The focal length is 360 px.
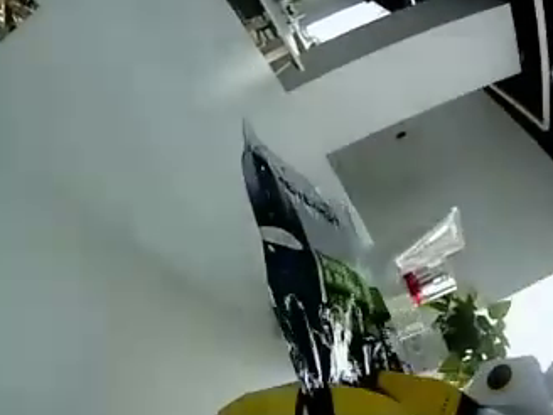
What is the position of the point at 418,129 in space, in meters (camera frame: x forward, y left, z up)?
(3.429, -1.461, 0.827)

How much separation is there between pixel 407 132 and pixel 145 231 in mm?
3656

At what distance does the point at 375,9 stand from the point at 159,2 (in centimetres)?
608.2

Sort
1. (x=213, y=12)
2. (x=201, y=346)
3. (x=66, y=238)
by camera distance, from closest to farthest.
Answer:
(x=66, y=238), (x=201, y=346), (x=213, y=12)

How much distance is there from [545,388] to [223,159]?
359mm

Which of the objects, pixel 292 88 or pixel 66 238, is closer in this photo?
pixel 66 238

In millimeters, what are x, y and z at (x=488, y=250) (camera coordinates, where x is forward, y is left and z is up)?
(2408, -1636, -326)

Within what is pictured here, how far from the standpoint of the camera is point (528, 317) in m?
1.98

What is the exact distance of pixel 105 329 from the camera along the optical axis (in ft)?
0.48

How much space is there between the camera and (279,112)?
75.9 centimetres

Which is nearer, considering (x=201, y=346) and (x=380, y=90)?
(x=201, y=346)

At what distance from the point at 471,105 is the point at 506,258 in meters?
1.83

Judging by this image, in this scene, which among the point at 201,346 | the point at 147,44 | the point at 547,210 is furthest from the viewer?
the point at 547,210

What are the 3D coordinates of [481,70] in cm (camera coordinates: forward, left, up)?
(243.4, -165.8, 116.3)

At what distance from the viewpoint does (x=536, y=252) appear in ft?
7.16

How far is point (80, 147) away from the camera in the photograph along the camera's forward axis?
0.598 feet

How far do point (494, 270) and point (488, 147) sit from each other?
1271 mm

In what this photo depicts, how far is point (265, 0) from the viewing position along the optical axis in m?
2.09

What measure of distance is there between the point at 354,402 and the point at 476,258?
9.190 ft

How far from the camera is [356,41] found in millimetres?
2609

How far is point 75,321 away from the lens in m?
0.13

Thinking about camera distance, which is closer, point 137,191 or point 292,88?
point 137,191

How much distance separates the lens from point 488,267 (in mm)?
2336
